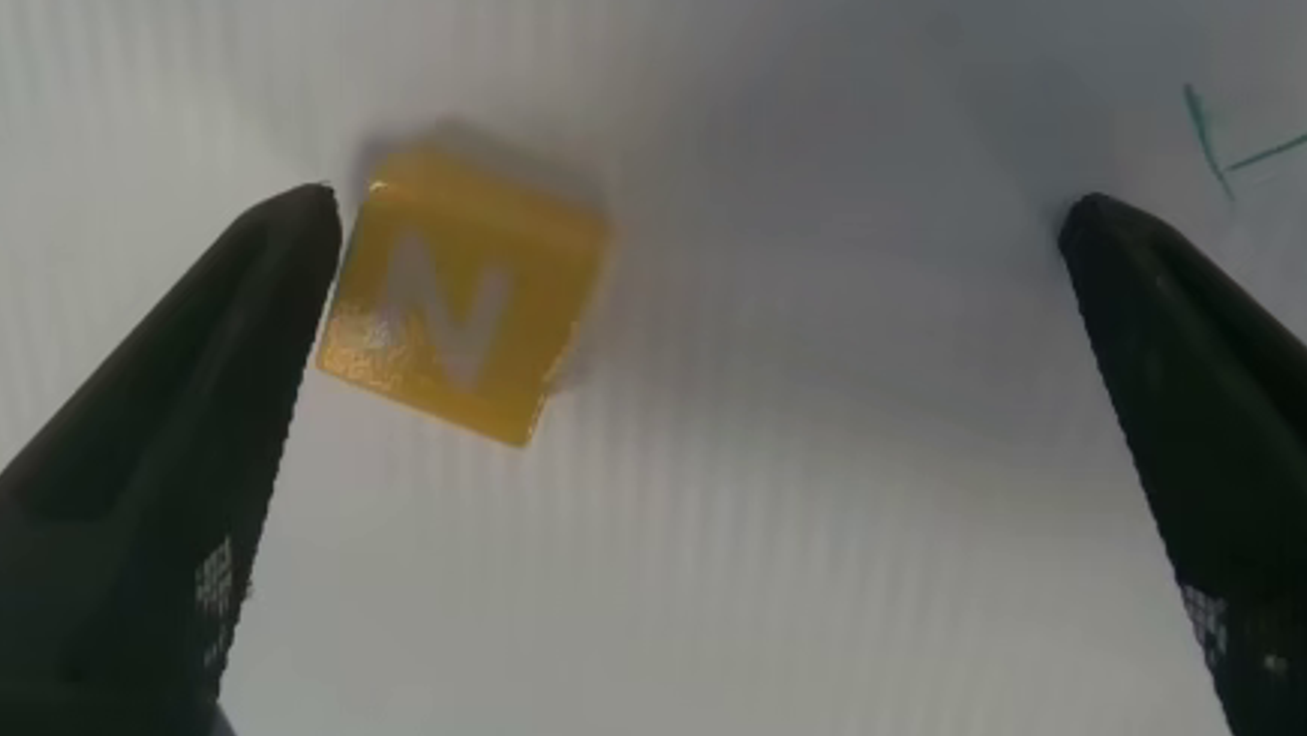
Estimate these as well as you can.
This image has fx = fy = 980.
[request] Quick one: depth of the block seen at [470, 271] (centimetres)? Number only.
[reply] 11.7
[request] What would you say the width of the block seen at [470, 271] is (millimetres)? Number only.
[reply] 29
